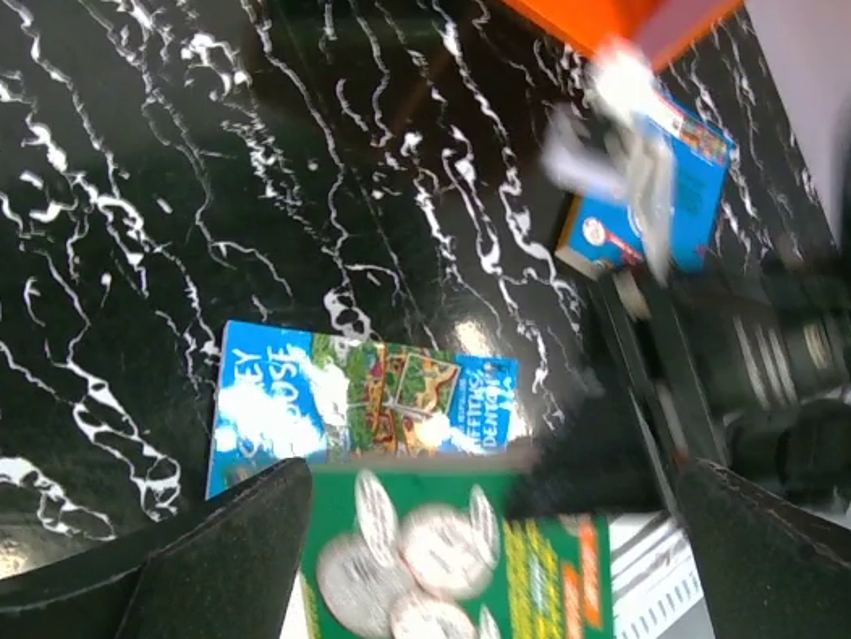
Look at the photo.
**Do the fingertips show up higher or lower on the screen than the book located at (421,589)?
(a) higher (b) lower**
a

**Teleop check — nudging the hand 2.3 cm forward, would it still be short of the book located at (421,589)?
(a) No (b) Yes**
b

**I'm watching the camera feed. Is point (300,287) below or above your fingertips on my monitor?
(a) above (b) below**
a

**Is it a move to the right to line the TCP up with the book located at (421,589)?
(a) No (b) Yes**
a

